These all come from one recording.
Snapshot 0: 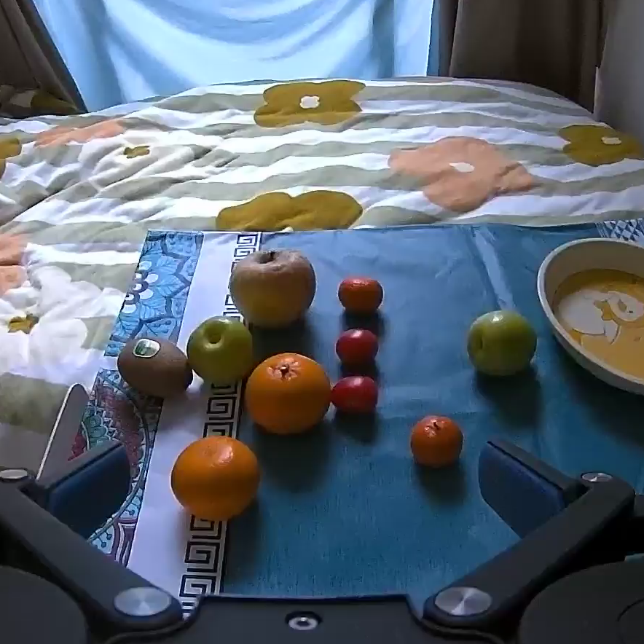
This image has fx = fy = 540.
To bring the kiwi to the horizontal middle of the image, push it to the right.
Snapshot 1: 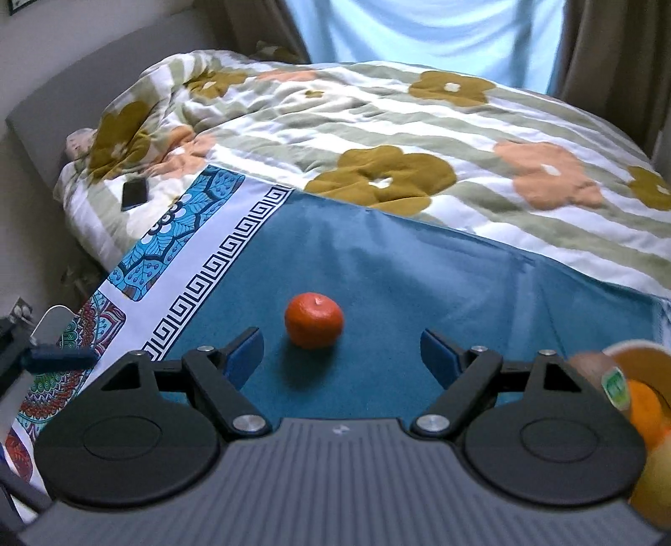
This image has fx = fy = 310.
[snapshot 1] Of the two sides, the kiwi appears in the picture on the right.
